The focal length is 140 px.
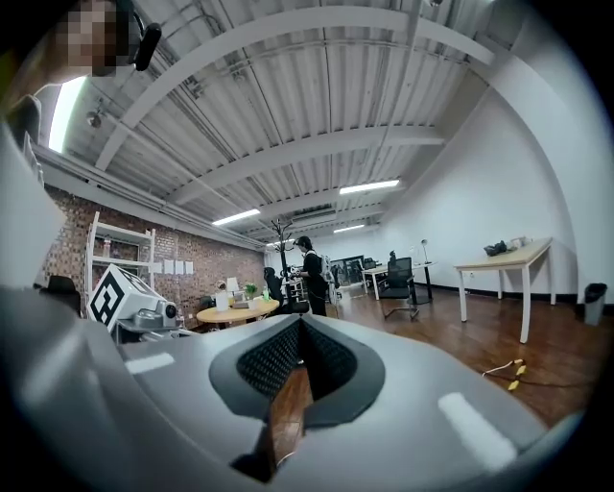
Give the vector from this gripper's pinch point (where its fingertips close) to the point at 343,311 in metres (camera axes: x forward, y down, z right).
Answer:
(3.027, 1.570, 0.966)

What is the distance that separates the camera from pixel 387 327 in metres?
1.862

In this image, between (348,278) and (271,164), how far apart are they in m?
4.616

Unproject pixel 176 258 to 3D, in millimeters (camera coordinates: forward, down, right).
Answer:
(2698, 360, -2903)

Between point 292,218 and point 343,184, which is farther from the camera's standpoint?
point 292,218

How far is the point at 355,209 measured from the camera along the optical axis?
5.078m

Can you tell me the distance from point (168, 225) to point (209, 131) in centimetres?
230.7

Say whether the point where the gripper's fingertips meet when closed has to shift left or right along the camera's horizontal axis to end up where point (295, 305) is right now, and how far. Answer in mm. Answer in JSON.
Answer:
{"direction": "left", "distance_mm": 121}

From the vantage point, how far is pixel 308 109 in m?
1.499

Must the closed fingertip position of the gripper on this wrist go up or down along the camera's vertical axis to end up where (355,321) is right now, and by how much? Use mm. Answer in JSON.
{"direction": "down", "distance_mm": 1422}

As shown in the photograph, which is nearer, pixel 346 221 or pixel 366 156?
pixel 366 156

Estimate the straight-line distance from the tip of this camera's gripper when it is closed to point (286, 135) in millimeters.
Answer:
2443

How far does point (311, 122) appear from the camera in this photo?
5.606ft

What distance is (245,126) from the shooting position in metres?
1.599

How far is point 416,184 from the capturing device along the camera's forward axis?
2.844 meters

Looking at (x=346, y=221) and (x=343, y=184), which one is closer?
(x=343, y=184)

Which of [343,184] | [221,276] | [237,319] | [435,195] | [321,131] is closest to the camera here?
[237,319]

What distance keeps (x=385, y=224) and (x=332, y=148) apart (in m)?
4.250

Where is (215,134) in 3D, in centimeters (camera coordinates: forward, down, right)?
(157.2, -151.6, -122.4)

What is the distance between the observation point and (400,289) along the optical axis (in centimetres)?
221.5

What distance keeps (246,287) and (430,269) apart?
13.405 ft

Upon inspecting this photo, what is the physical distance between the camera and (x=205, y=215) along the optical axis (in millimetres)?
3689

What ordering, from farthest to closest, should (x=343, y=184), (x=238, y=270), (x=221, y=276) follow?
(x=238, y=270) > (x=221, y=276) > (x=343, y=184)

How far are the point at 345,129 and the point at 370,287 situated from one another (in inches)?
203.44

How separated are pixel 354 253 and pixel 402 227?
1940mm

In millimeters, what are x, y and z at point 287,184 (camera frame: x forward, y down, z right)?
(3138, -1317, -350)

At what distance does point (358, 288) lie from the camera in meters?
5.427
